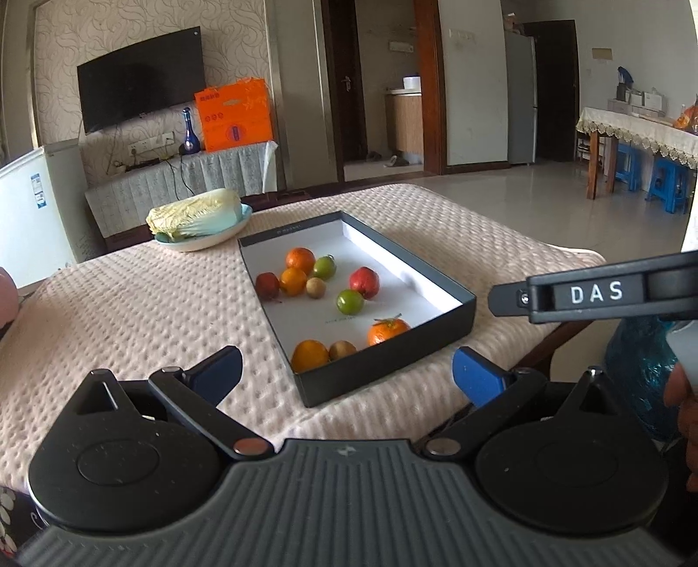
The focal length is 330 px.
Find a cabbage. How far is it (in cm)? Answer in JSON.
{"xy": [196, 216], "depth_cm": 54.8}
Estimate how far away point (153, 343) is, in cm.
32.5
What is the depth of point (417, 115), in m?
2.930
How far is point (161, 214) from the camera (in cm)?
55.1
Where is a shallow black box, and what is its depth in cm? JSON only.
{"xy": [393, 367], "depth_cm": 26.1}
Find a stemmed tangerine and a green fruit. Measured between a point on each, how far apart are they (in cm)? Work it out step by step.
Stemmed tangerine: at (387, 330), depth ≈ 26.9 cm
Green fruit: at (350, 302), depth ≈ 33.6 cm
Gap across the image ≈ 3.6 cm
Depth gap = 33.6 − 26.9 = 6.7 cm
Distance = √(gap across the image² + depth gap²) = √(3.6² + 6.7²) = 7.6 cm
